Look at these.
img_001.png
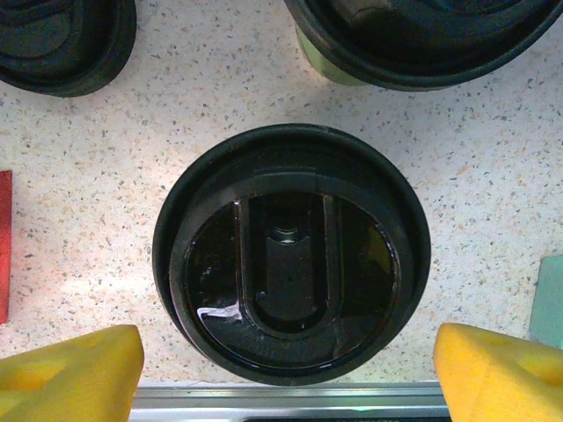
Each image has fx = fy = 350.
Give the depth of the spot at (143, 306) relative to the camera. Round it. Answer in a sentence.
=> Seen from the camera, the spot at (143, 306) lies at a depth of 23cm.
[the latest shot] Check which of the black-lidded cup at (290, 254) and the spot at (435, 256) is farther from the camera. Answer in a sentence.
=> Of the black-lidded cup at (290, 254) and the spot at (435, 256), the camera is farther from the spot at (435, 256).
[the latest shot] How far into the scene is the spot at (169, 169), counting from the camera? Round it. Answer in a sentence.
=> Relative to the camera, the spot at (169, 169) sits at a depth of 21cm.
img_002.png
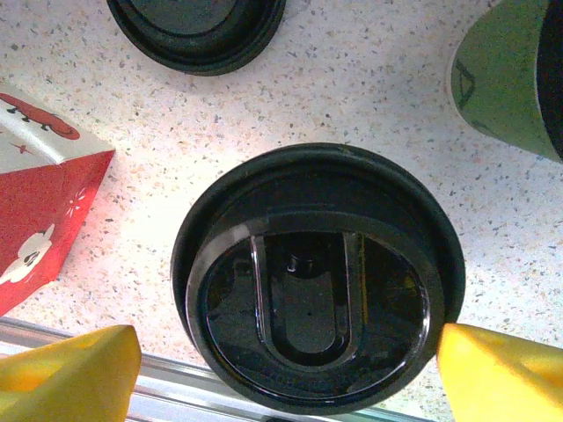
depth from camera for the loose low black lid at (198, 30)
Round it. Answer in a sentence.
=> The z-distance from the camera to the loose low black lid at (198, 30) is 16cm.
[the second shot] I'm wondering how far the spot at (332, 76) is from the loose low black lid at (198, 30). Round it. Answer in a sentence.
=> The spot at (332, 76) lies at a distance from the loose low black lid at (198, 30) of about 7cm.
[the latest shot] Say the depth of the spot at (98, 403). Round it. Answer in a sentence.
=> The distance between the lens and the spot at (98, 403) is 8cm.
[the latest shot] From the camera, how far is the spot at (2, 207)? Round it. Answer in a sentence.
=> Looking through the camera, the spot at (2, 207) is about 13cm away.
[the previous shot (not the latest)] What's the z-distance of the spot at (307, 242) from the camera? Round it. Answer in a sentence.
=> In camera coordinates, the spot at (307, 242) has a depth of 9cm.
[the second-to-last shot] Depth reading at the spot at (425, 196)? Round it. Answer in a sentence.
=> From the lens, the spot at (425, 196) is about 22cm away.
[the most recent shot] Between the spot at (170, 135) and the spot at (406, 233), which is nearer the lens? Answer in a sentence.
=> In the comparison between the spot at (406, 233) and the spot at (170, 135), the closer to the camera is the spot at (406, 233).
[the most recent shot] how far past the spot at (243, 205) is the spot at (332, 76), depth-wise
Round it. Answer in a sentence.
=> Depth-wise, the spot at (332, 76) exceeds the spot at (243, 205) by 10cm.
